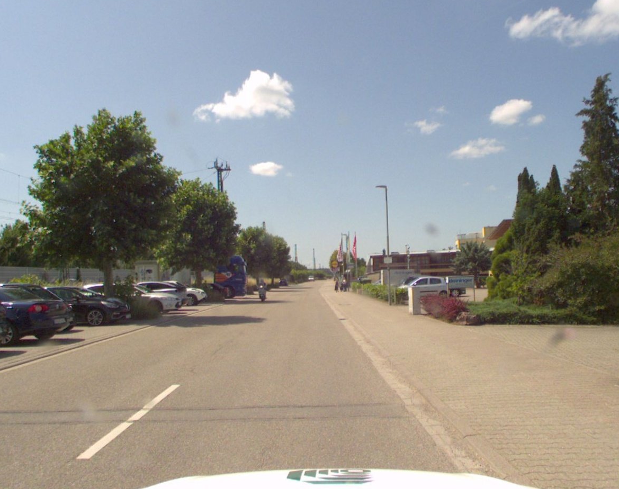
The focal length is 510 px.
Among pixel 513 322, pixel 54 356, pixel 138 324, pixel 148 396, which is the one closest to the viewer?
pixel 148 396

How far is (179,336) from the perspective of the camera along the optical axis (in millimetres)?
14495

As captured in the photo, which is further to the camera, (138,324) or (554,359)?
(138,324)

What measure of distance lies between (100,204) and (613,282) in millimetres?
17485

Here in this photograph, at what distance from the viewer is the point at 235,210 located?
3819 cm

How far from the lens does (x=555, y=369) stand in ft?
25.4

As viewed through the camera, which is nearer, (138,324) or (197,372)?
(197,372)

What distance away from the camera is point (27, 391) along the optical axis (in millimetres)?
7298

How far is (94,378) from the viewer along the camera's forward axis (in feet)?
27.0

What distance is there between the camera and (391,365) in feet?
28.4

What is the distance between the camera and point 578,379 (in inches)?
274

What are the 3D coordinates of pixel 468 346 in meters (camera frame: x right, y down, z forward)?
(3.32, 2.12, 10.52)

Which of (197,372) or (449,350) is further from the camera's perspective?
(449,350)

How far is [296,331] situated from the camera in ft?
49.5

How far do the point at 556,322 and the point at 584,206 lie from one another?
5626mm

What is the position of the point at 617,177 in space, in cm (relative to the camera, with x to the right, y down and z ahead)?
(1088, -233, 1804)

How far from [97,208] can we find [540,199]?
1658 cm

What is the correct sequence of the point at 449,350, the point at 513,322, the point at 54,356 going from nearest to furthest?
the point at 449,350
the point at 54,356
the point at 513,322

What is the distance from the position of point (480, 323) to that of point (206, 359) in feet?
29.8

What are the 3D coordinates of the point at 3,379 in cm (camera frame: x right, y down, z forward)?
(-500, 220, 843)

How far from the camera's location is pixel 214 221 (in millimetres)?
37249

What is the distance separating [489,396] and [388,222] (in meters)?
22.4

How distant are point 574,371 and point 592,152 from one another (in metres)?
13.0
